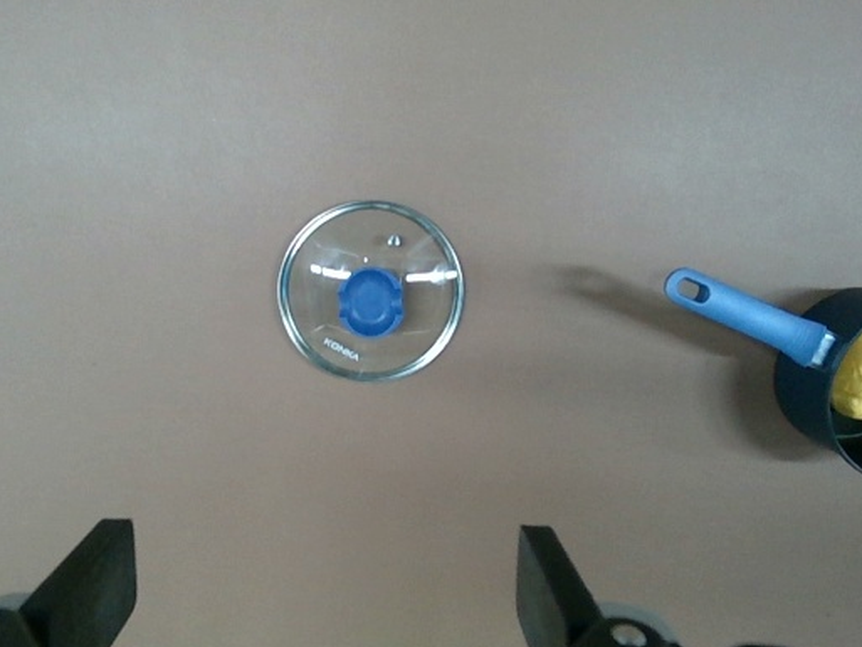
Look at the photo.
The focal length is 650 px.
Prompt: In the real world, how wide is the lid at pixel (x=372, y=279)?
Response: approximately 17 centimetres

